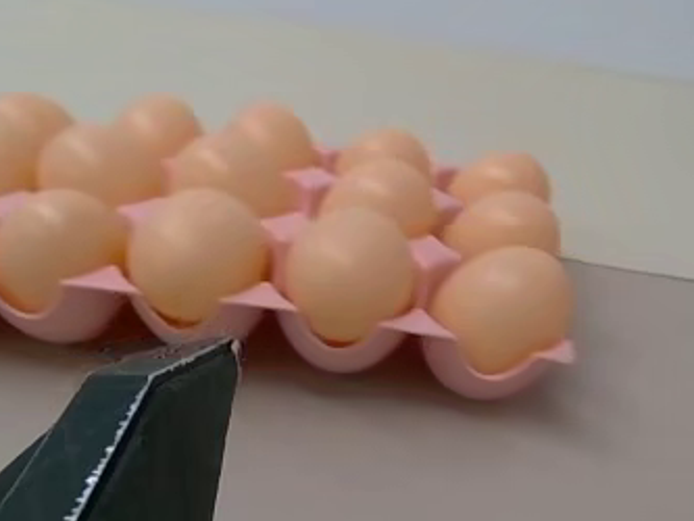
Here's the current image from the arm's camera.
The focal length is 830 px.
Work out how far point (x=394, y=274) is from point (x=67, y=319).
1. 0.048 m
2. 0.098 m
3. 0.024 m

2. 0.098 m

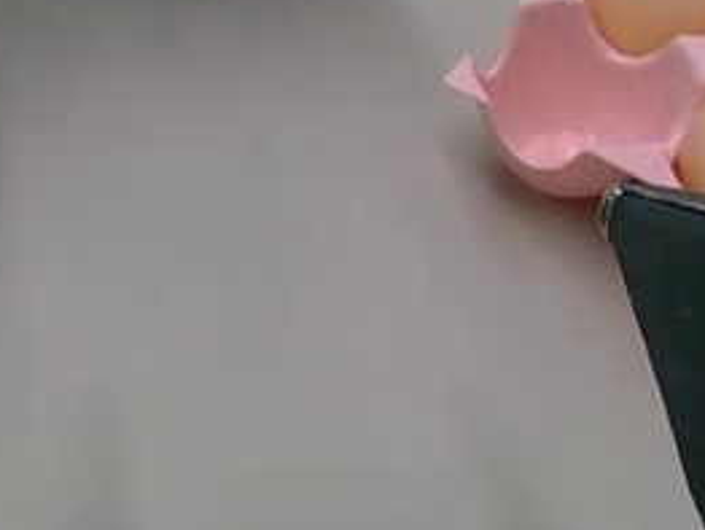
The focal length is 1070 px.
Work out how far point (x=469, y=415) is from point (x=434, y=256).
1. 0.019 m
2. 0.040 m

2. 0.040 m

